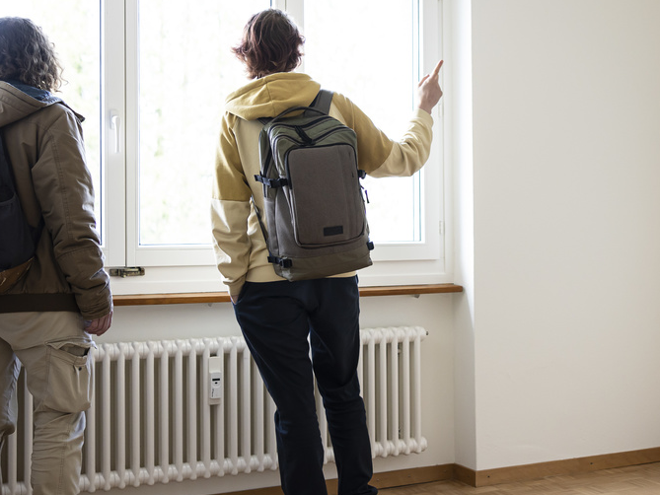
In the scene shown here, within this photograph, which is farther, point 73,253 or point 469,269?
point 469,269

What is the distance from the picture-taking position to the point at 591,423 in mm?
3767

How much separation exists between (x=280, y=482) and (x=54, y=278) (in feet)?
3.73

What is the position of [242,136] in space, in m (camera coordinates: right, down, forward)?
(-0.26, -0.33, 2.78)

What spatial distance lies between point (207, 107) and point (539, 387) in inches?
66.6

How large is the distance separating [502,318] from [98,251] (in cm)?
171

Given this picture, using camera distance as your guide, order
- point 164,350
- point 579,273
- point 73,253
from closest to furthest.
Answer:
point 73,253, point 164,350, point 579,273

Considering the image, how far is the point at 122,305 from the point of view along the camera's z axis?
3.12m

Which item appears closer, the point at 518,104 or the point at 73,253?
the point at 73,253

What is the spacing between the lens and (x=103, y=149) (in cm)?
320

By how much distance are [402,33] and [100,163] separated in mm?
1288

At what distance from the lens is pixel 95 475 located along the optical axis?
3.08 meters

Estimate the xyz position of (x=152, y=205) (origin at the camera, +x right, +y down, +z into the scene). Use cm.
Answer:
(-60, -15, 327)

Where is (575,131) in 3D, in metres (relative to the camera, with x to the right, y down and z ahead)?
(1.02, -0.48, 3.75)

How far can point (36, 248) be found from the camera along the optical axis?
8.22 ft

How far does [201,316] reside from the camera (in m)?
3.30

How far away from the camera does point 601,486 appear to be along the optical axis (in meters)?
3.48

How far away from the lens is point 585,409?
12.3 feet

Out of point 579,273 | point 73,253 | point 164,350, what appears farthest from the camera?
point 579,273

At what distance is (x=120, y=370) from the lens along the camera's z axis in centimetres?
309

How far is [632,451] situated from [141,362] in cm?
208

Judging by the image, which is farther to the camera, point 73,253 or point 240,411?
point 240,411

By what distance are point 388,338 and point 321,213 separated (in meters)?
0.99
